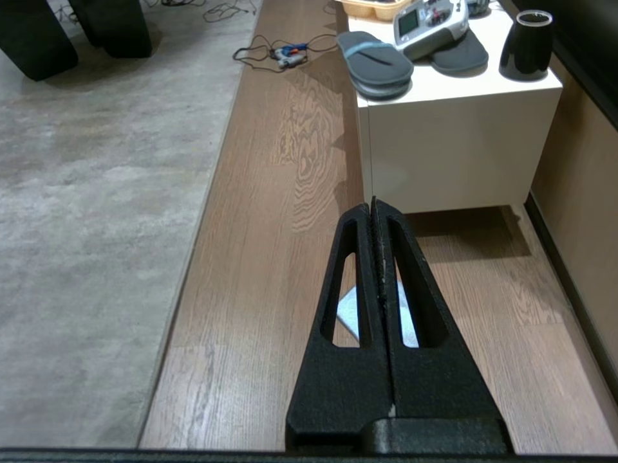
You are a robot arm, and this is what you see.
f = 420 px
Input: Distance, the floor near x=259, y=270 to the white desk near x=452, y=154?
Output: 0.544m.
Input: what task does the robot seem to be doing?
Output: Possibly reaching for something on the floor
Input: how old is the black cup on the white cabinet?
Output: Can't tell the cup's age from a photo.
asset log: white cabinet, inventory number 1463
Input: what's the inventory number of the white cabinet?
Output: 1463
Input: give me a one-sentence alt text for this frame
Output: A black two-finger gripper points over a wood-look floor beside a white cabinet with assorted items on top.
